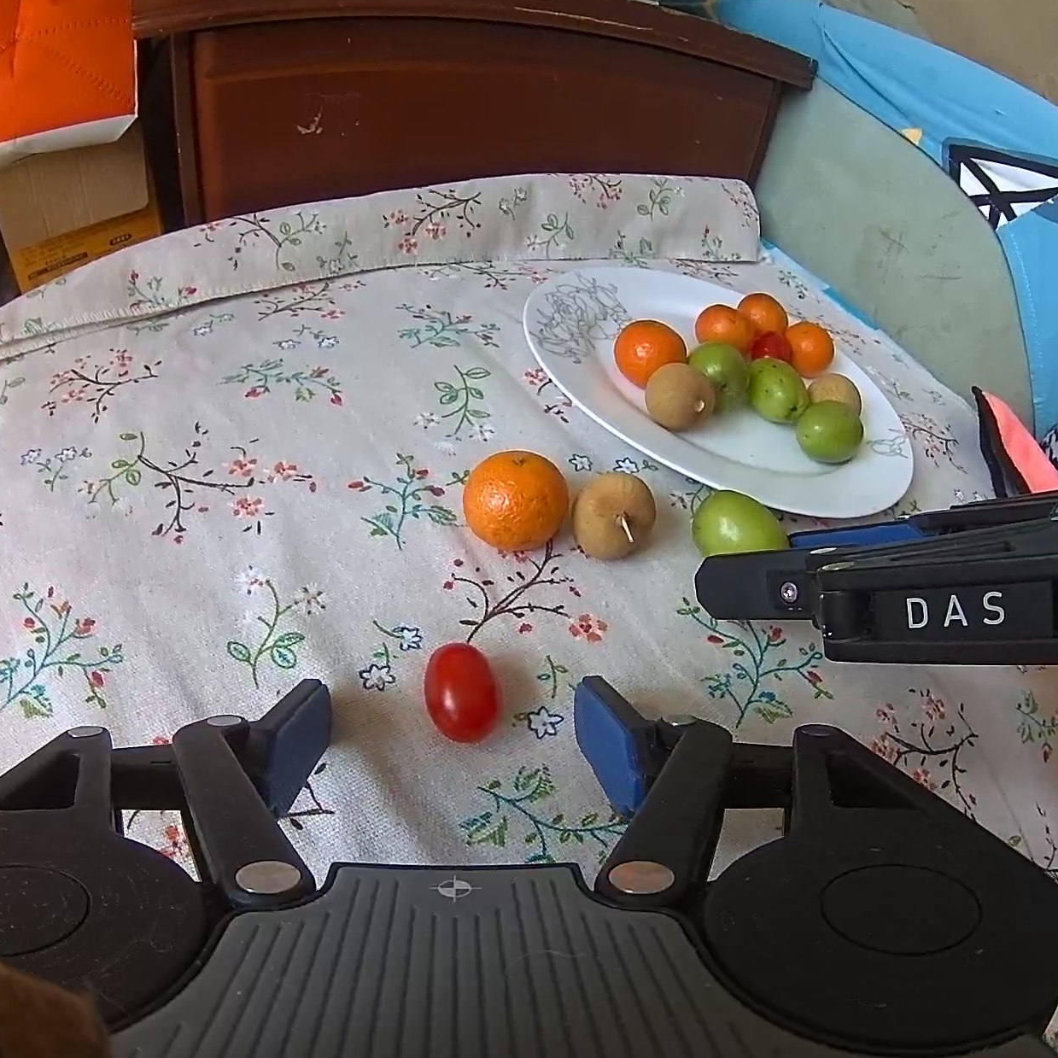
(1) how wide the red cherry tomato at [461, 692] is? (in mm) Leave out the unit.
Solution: 20
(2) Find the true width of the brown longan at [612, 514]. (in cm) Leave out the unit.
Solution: 2.7
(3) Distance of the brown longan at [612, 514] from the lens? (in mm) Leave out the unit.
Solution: 194
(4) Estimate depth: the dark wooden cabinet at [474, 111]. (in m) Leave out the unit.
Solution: 0.325
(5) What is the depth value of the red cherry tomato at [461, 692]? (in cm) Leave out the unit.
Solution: 15.7
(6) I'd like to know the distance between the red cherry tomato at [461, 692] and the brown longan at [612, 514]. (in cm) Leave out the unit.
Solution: 7.6
